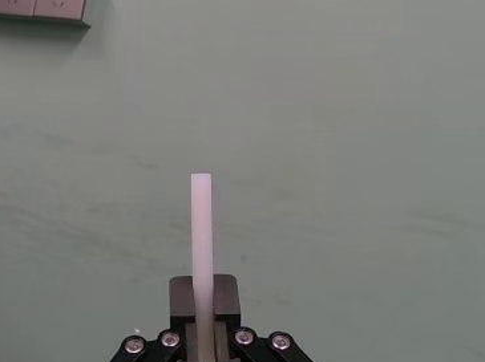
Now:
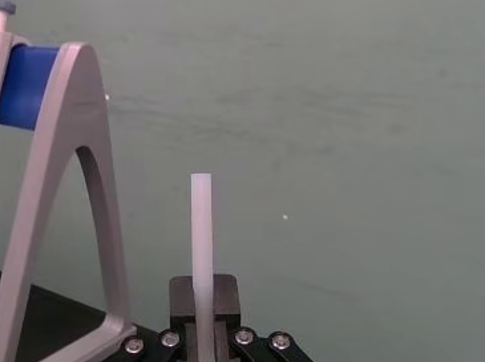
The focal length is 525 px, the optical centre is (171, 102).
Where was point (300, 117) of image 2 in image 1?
[164, 236]
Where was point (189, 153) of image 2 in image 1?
[53, 257]
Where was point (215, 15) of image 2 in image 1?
[99, 128]
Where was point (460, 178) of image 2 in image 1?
[294, 309]
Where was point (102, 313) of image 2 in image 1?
out of view
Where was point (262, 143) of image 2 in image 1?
[126, 257]
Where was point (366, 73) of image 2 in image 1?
[225, 204]
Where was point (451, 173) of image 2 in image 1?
[287, 303]
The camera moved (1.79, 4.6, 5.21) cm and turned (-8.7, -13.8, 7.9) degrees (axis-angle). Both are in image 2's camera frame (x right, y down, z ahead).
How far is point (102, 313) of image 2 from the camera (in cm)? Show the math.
In image 1: out of view, so can't triangulate
Estimated depth ~ 53.1 cm
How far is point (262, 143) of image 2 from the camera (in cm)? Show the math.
In image 1: (126, 257)
Lens distortion: small
With the camera's turn undone = (126, 257) rotated by (8.7, 13.8, -7.9) degrees = (268, 171)
Parallax in y = 171 - 143 = 28 px
Pixels from centre = 171 - 102 = 69 px
Depth = (focal length * move down - pixels from centre * move ahead) / parallax = (525 * 4.6 - 69 * 5.21) / 28 = (2415 - 359.49) / 28 = 2055.51 / 28 = 73.4 cm
